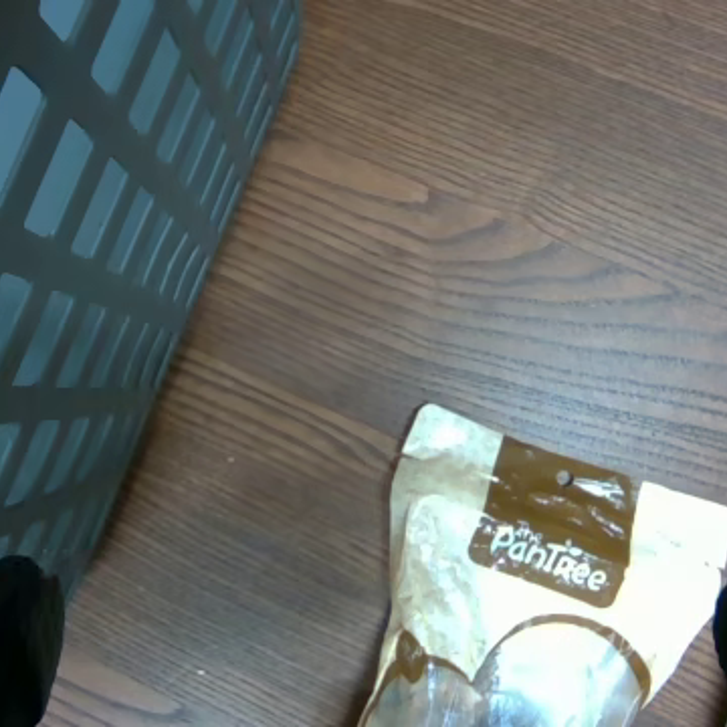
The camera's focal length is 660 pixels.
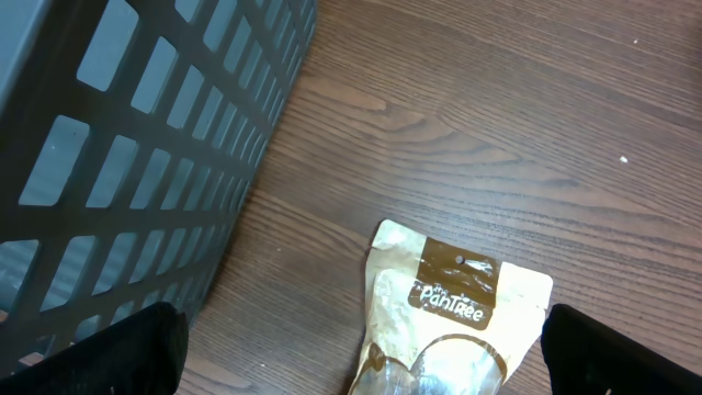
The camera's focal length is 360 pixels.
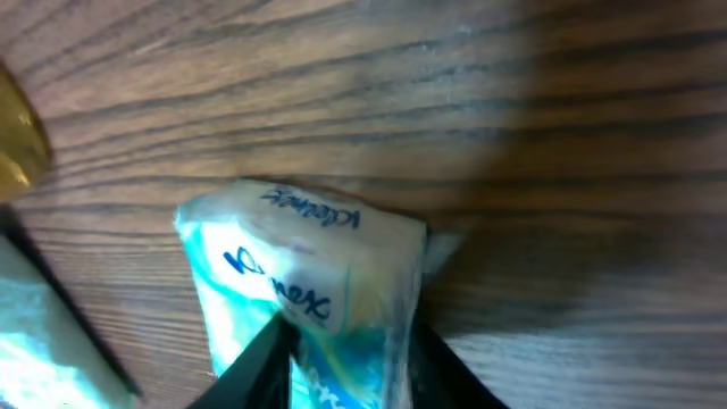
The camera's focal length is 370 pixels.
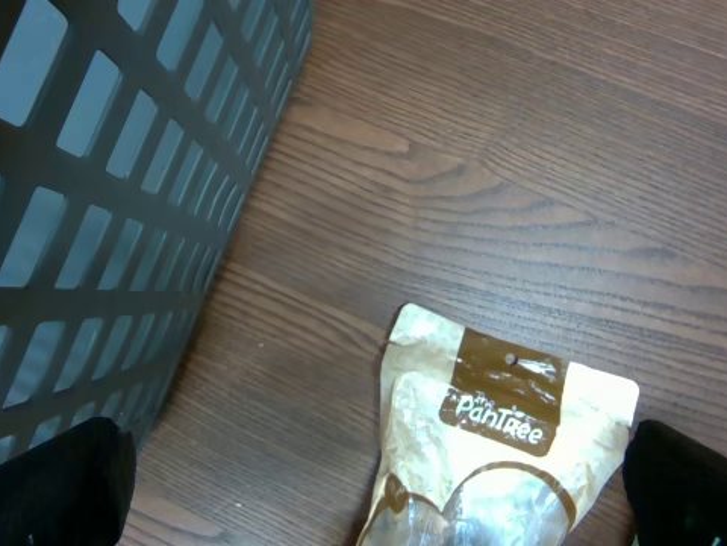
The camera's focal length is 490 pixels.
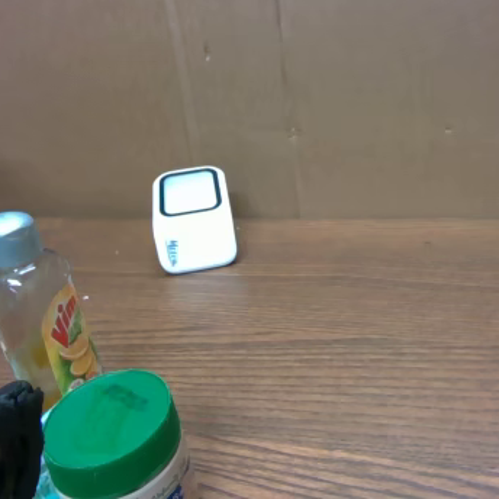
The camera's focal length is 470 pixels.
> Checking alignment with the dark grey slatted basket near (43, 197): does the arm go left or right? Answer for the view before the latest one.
left
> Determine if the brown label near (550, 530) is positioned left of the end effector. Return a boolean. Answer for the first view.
false
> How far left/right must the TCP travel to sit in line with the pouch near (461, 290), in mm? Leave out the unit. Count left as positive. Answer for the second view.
-93
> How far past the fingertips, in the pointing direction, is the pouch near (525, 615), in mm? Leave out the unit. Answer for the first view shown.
150
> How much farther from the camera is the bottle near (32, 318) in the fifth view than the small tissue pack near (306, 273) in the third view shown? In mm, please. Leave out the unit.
206
